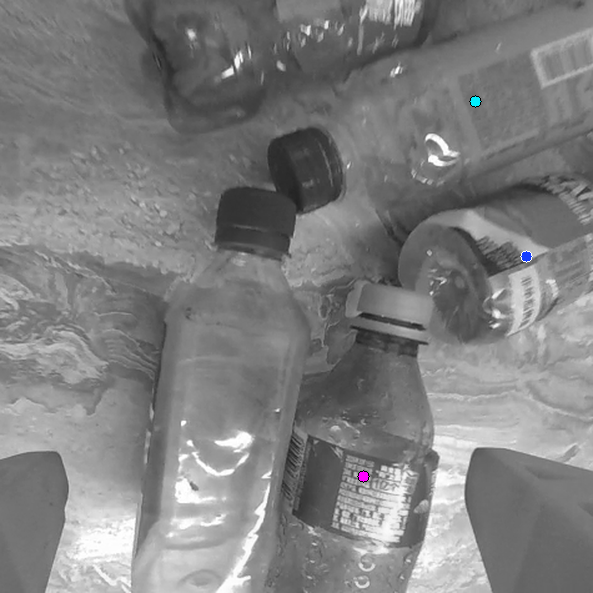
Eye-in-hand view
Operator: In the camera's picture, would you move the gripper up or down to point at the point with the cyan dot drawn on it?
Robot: Up
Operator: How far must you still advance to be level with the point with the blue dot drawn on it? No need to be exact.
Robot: 104 mm
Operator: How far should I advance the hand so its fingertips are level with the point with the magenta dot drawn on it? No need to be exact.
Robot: 62 mm
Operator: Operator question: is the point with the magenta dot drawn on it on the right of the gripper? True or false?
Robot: True
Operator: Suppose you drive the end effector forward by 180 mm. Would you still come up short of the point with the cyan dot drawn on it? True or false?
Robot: False
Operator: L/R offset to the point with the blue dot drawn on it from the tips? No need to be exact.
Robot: 99 mm right
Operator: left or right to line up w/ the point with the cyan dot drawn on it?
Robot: Right
